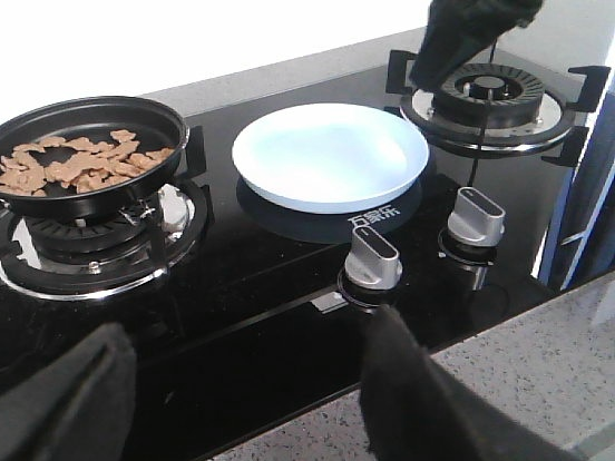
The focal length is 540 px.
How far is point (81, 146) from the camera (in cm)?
46.6
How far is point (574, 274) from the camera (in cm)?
40.5
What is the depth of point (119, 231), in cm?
42.8
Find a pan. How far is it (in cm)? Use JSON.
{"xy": [314, 158], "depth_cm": 54.6}
